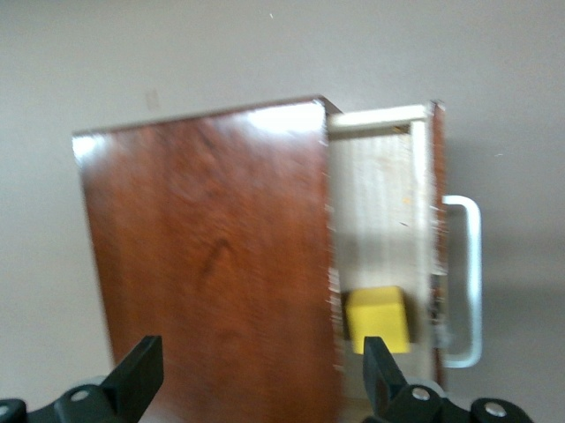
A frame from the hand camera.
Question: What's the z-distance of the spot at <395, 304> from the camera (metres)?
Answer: Depth: 0.314 m.

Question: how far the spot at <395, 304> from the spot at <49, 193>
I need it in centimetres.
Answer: Just about 65.4 cm.

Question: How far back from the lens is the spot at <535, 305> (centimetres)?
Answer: The camera is 42.9 cm from the spot at <535, 305>.

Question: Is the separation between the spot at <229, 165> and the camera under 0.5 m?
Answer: Yes.

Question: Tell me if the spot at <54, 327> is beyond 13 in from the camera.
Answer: Yes.

